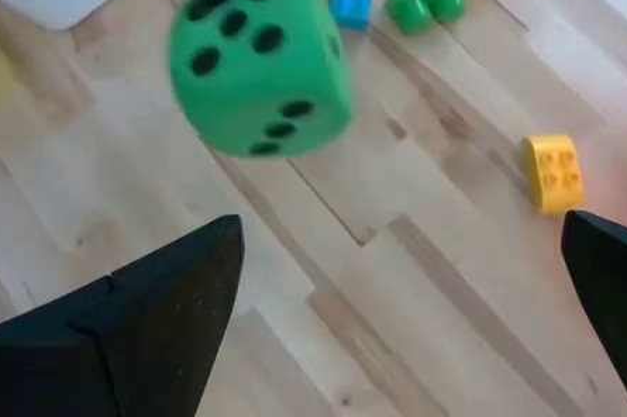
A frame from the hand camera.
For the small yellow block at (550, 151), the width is 4 cm.
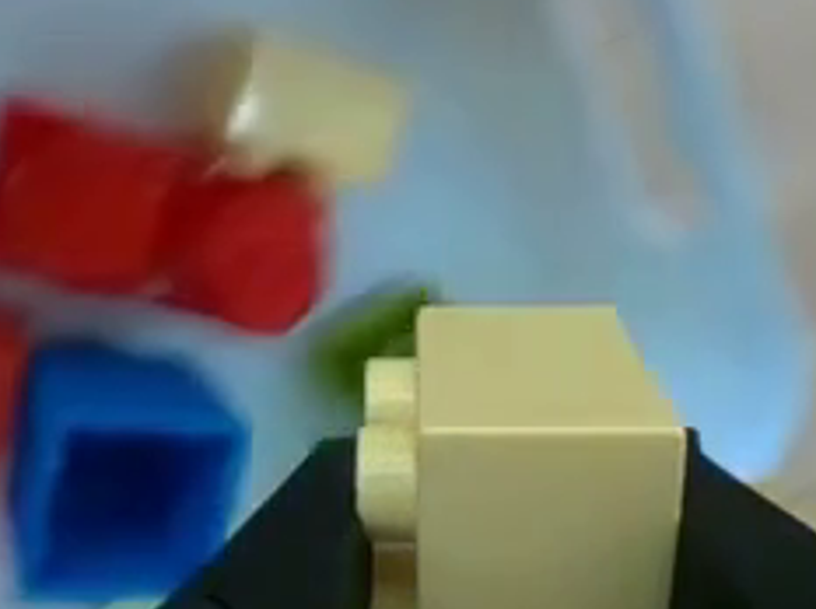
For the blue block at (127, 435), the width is 4 cm.
